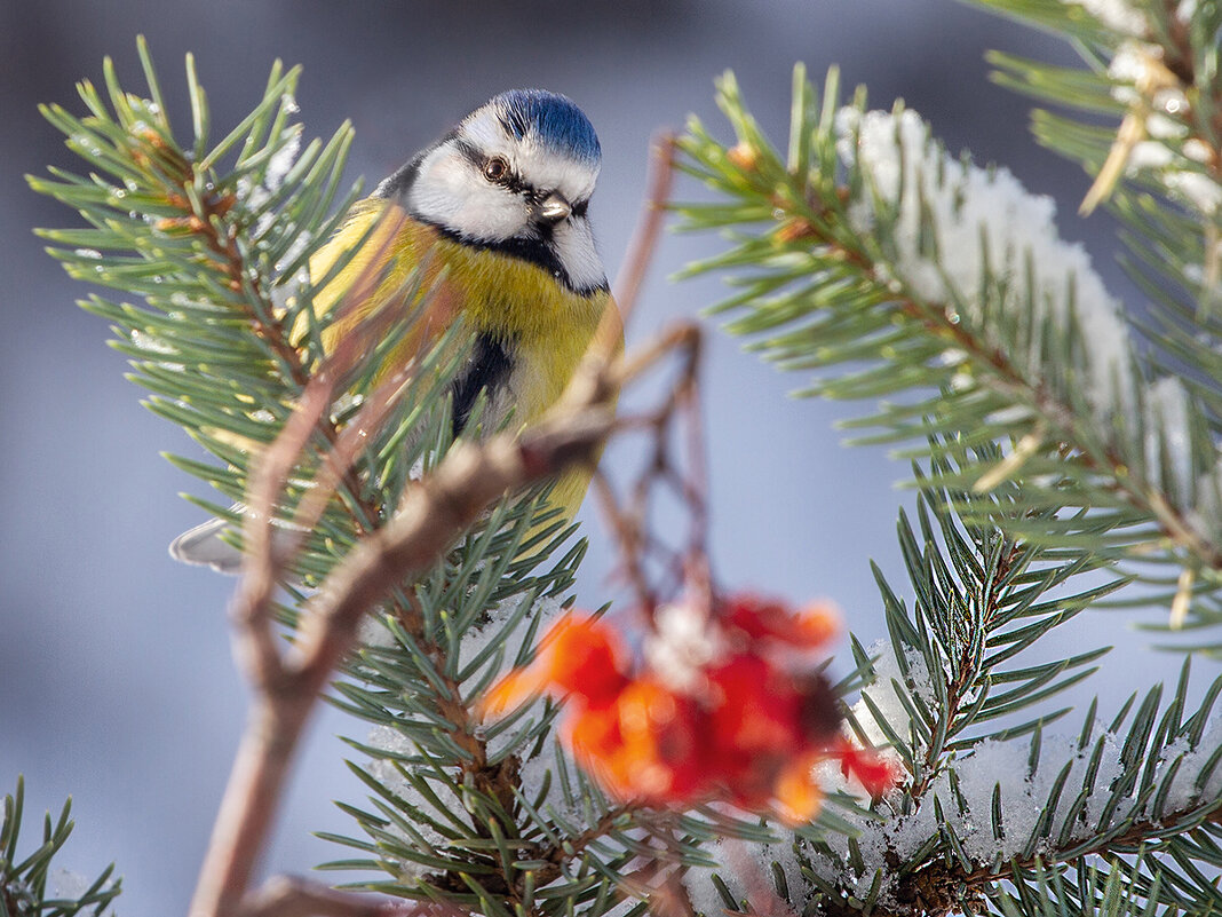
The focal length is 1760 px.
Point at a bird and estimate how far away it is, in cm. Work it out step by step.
Position in the image: (478, 269)
Endpoints: (236, 570), (577, 108)
Span in the image = √((577 - 236)² + (570 - 108)²) = 574 px
Actual span ≈ 9.2 cm
Depth = focal length × actual span / span in the image = 1760 × 9.2 / 574 = 28.2 cm
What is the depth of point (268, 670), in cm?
13.7
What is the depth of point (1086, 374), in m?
0.158
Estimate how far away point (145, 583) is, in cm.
39.3
